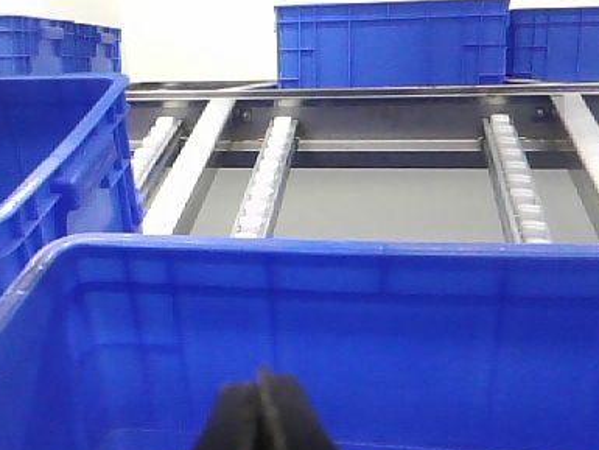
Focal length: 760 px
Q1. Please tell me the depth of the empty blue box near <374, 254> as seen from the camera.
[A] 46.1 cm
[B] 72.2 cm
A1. A

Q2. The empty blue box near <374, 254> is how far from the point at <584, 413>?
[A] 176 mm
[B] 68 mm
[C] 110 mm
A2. A

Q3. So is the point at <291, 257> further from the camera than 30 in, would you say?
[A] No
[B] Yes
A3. A

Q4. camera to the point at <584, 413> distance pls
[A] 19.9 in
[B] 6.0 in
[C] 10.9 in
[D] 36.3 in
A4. A

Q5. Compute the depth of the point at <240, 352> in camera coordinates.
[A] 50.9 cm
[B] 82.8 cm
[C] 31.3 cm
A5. A

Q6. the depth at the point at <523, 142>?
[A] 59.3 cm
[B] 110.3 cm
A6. B

